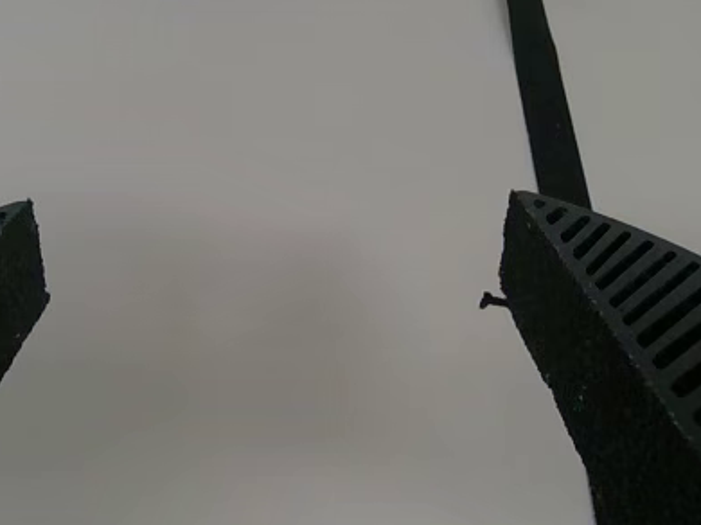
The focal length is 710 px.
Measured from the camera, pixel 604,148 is 36.5 cm away.
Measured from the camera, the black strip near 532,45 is 40.7 cm away.
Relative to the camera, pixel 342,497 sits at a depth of 26.5 cm.
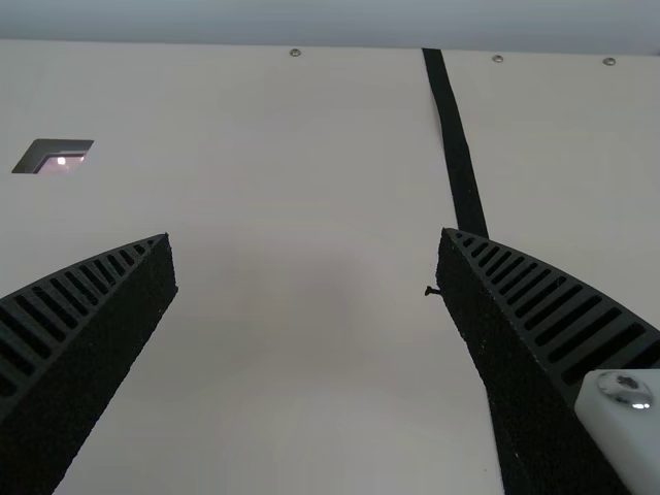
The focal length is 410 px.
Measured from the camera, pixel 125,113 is 44.3 cm away.
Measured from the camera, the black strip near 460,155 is 39.9 cm away.
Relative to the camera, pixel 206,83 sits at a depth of 47.8 cm.
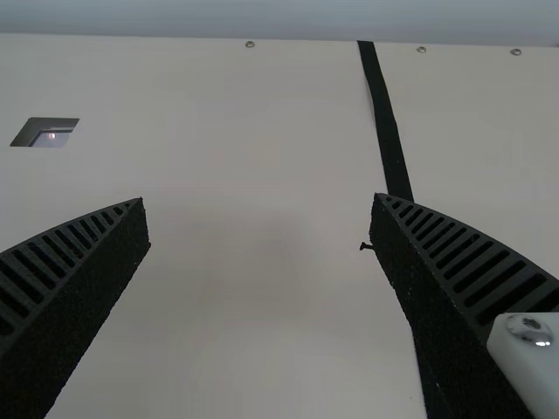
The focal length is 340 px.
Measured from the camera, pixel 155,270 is 29.6 cm away.
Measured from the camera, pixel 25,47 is 51.4 cm away.
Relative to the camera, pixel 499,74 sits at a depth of 46.9 cm.
